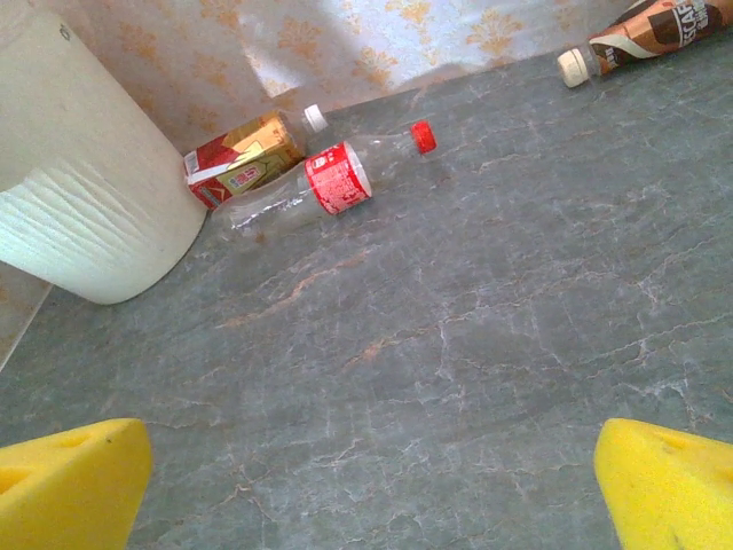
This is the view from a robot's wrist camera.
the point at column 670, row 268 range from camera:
31cm
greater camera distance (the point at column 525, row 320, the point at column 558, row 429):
the point at column 525, row 320
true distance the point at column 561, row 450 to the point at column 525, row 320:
9cm
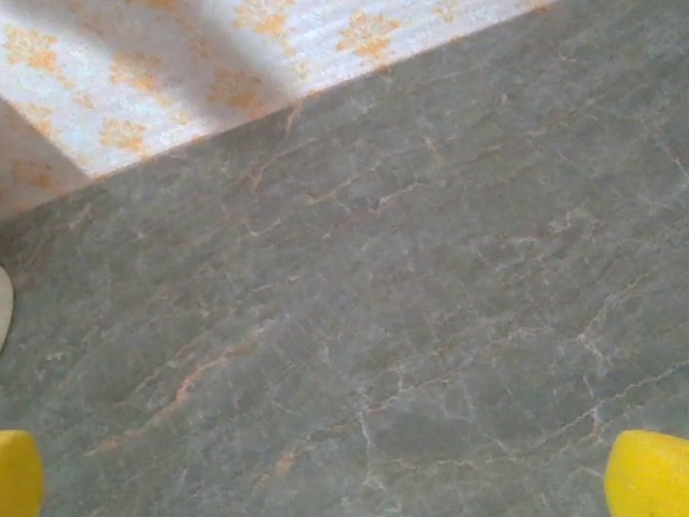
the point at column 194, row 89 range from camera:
55cm
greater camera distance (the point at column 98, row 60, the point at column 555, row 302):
the point at column 98, row 60
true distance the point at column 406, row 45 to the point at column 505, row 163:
17cm
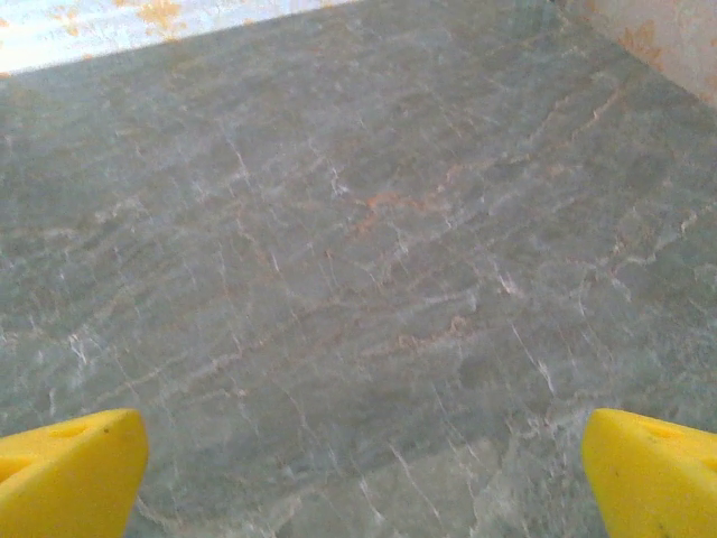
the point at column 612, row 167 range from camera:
23cm
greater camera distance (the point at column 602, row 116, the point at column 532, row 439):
the point at column 602, row 116
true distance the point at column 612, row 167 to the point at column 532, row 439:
16cm
